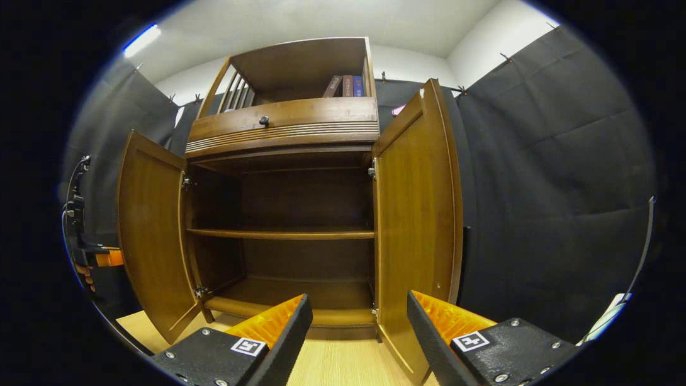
| the spot at column 201, row 160 range from camera | 48.4 centimeters |
| the spot at column 423, row 95 range from camera | 20.9 centimeters |
| the spot at column 347, row 53 range from camera | 67.9 centimeters |
| the spot at column 404, row 173 range from camera | 29.3 centimeters |
